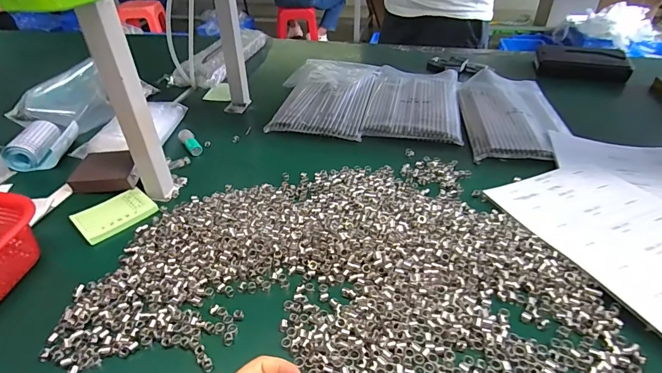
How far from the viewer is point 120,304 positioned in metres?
0.429

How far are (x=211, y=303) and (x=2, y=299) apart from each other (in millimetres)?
239

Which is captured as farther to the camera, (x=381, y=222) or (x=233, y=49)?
(x=233, y=49)

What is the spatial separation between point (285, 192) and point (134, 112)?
0.746ft

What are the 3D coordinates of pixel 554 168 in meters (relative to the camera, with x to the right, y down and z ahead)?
(0.362, -0.029, 0.633)

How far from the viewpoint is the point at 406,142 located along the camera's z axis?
72.0 cm

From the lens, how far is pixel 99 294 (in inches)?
17.20

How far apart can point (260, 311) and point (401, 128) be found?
0.451 m

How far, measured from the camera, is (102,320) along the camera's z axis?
413mm

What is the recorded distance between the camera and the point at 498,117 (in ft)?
2.485

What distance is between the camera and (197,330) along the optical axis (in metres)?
0.404

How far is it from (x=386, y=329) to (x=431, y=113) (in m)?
0.507

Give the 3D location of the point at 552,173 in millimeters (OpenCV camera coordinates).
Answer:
(348, -20, 616)

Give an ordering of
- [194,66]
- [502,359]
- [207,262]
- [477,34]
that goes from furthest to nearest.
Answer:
[477,34] → [194,66] → [207,262] → [502,359]

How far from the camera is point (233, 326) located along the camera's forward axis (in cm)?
40.9

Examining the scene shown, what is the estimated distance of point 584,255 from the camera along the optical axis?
1.519 ft

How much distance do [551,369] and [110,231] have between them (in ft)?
1.777

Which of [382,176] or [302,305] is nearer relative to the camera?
[302,305]

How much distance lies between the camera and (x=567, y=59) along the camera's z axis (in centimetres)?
100.7

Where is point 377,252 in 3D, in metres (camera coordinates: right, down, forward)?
(0.055, 0.078, 0.459)

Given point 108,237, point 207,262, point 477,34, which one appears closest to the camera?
point 207,262

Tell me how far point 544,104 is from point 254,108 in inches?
24.56

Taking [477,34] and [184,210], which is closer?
[184,210]
